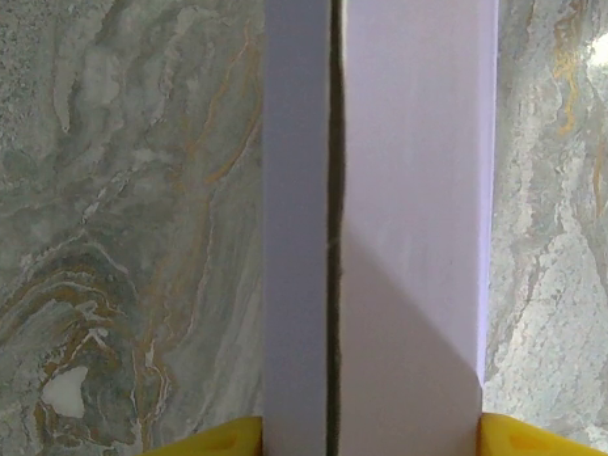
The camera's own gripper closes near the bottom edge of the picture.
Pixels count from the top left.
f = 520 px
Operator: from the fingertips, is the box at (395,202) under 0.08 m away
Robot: yes
